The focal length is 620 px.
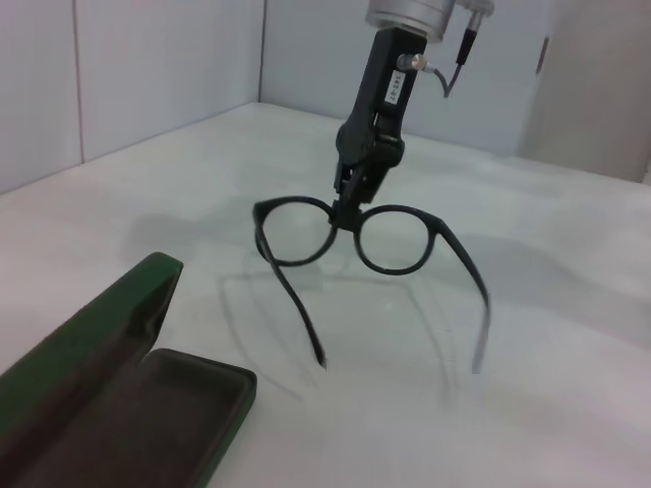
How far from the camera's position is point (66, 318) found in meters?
0.399

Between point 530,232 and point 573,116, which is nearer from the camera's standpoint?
point 530,232

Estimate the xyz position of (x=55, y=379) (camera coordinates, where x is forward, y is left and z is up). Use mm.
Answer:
(241, 102, -51)

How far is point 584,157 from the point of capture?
1.097 metres

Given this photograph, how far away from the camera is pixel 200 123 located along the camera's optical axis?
0.818 meters

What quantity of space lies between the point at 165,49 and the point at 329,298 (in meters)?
0.402

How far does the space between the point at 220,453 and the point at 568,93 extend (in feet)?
3.065

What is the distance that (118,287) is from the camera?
290 millimetres

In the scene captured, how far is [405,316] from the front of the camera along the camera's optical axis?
0.448 m

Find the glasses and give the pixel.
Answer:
[397, 241]

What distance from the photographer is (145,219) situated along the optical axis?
542mm

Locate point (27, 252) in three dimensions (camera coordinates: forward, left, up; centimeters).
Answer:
(46.7, 21.7, -0.4)

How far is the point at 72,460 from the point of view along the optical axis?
28.7 cm

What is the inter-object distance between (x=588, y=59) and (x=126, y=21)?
81.7 cm

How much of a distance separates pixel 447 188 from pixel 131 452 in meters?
0.500

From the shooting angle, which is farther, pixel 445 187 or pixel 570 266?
pixel 445 187

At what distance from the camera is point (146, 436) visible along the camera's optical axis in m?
0.305

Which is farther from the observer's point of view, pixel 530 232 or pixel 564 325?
pixel 530 232
